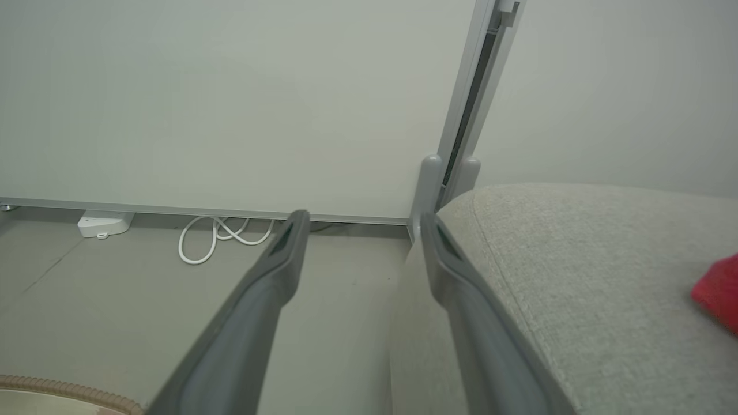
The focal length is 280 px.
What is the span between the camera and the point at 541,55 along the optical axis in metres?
0.457

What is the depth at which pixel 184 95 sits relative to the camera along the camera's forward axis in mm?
473

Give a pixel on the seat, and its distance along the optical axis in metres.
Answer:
(576,288), 0.162 metres

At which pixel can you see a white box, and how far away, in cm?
(103, 223), 61.3 cm

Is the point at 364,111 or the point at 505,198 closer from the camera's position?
the point at 505,198

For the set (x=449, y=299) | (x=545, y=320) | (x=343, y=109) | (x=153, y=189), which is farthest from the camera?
(x=153, y=189)

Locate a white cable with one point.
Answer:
(222, 236)

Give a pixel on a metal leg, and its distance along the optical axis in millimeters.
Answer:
(429, 189), 601 millimeters

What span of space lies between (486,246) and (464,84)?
36.9 centimetres

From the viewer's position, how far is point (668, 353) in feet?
0.403

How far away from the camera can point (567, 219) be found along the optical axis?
213 mm

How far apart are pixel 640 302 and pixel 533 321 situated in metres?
0.058

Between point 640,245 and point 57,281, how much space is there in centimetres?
85.6

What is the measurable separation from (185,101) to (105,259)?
1.266 ft

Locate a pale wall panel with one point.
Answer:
(230, 104)

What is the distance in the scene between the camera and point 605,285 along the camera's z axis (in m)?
0.159

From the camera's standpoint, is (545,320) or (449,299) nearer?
(449,299)

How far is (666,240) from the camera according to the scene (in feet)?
0.607

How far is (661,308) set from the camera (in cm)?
14.1

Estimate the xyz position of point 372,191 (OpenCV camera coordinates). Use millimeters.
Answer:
(12, -31, 604)

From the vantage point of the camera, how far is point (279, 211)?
2.042 feet

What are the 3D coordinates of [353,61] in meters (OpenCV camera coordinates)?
(-0.022, -0.232, 0.454)
